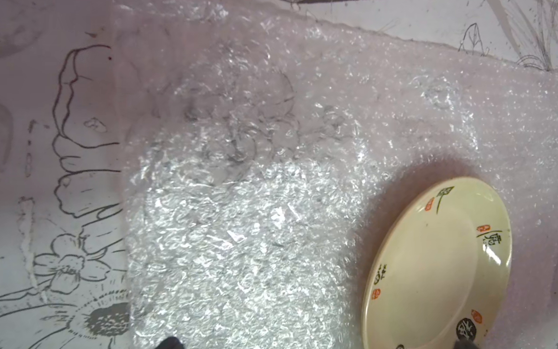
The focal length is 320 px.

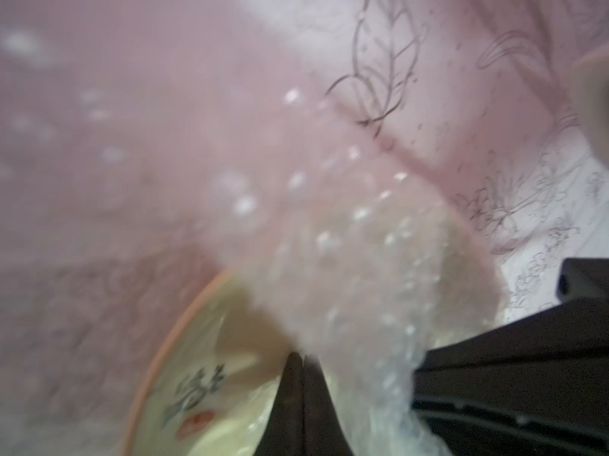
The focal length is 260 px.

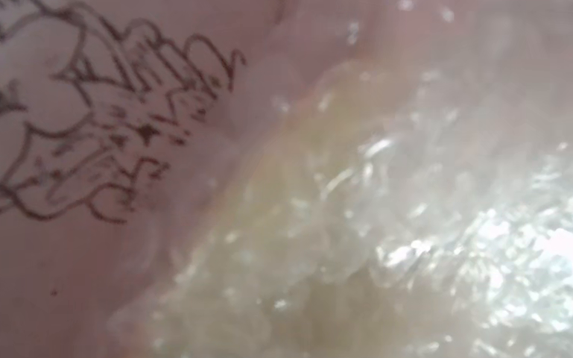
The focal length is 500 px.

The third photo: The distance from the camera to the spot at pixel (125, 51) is 7 centimetres.
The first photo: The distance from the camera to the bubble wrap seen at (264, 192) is 17 centimetres.
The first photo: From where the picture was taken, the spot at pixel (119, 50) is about 14 centimetres away.
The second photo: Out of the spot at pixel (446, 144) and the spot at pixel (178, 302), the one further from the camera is the spot at pixel (446, 144).
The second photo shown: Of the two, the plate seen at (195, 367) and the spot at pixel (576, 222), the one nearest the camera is the plate seen at (195, 367).
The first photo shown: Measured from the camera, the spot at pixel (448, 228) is 23 centimetres away.
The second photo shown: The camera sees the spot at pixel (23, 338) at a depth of 6 centimetres.
